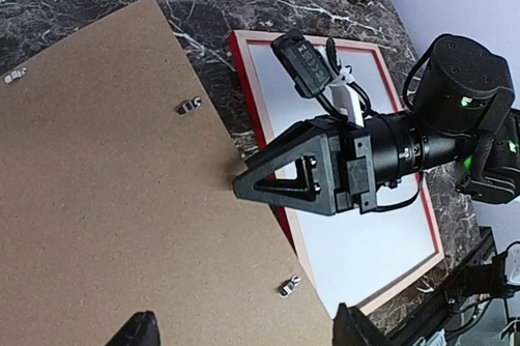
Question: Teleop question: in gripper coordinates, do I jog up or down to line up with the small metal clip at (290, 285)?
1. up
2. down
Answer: 2

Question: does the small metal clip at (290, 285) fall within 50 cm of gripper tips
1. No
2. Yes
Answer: 2

